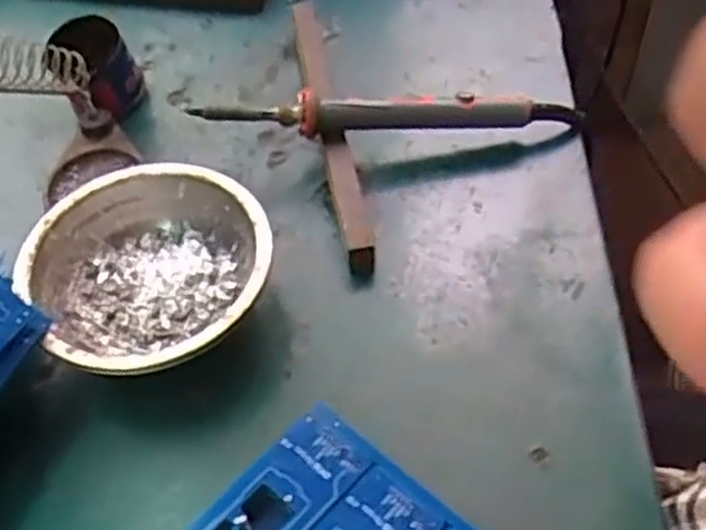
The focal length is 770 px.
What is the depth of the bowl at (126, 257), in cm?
40.8
